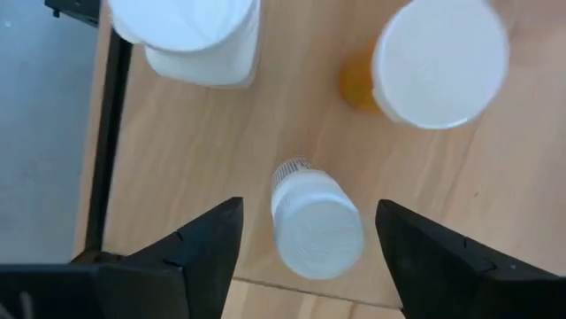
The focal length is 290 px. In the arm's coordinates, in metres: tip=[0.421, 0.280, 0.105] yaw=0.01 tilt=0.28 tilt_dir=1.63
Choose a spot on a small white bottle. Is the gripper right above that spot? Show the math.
Small white bottle: pixel (316, 228)
Going straight down, the gripper lands at: (311, 212)
Offset right in the picture ≈ 0.002 m
Offset up in the picture ≈ -0.006 m
Picture right, in the arm's axes = (cos(yaw), sin(yaw)) = (cos(0.01), sin(0.01)) = (1.000, 0.010)
Picture up, in the arm's axes = (-sin(yaw), cos(yaw)) = (-0.010, 1.000)
Move = offset right · picture right + offset up · picture up = 0.002 · (1.000, 0.010) + (-0.006) · (-0.010, 1.000) = (0.002, -0.006) m
Target = tip + move = (0.421, 0.280) + (0.002, -0.006) = (0.423, 0.274) m
Distance to move = √(0.002² + (-0.006)²) = 0.006 m
Lined up (within 0.02 m)? 0.006 < 0.02, so yes
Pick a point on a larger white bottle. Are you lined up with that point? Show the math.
Larger white bottle: pixel (191, 40)
Going straight down, the gripper lands at: (311, 212)
Offset right in the picture ≈ -0.035 m
Offset up in the picture ≈ 0.055 m
Picture right, in the arm's axes = (cos(yaw), sin(yaw)) = (cos(0.01), sin(0.01)) = (1.000, 0.010)
Picture up, in the arm's axes = (-sin(yaw), cos(yaw)) = (-0.010, 1.000)
Move = offset right · picture right + offset up · picture up = -0.035 · (1.000, 0.010) + 0.055 · (-0.010, 1.000) = (-0.036, 0.055) m
Target = tip + move = (0.421, 0.280) + (-0.036, 0.055) = (0.385, 0.335) m
Distance to move = √((-0.036)² + 0.055²) = 0.066 m
Lined up (within 0.02 m)? 0.066 ≥ 0.02, so no
